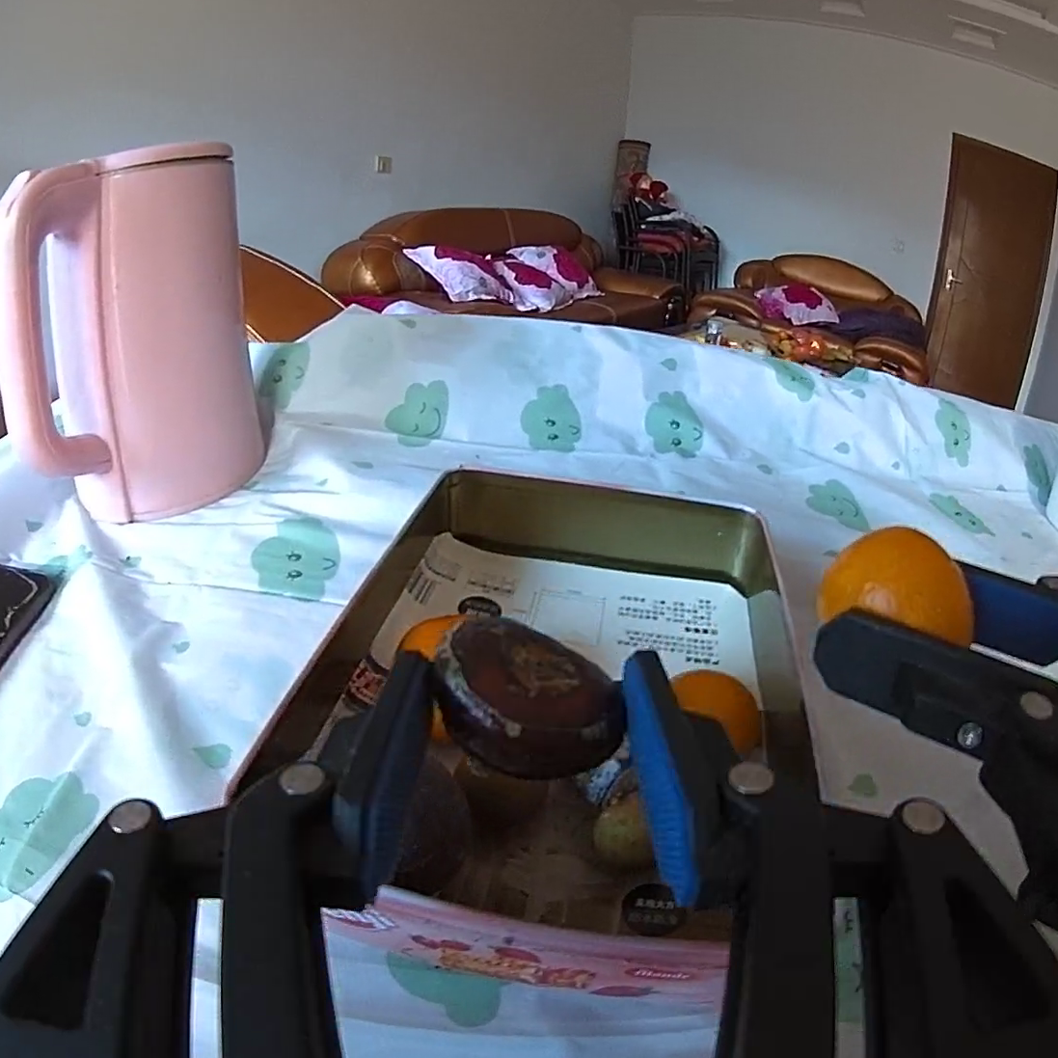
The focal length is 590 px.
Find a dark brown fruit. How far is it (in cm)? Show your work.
Position in the image: (520, 700)
Edges: (437, 654), (610, 754)
Span in pixels = √((610 − 437)² + (754 − 654)²) = 200 px
Physical span ≈ 3.9 cm
Distance from the camera = focal length × physical span / span in pixels = 590 × 3.9 / 200 = 11.5 cm
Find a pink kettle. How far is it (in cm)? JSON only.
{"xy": [160, 435], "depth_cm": 28.9}
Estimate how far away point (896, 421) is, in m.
0.435
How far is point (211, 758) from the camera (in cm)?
17.0
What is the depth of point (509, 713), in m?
0.105
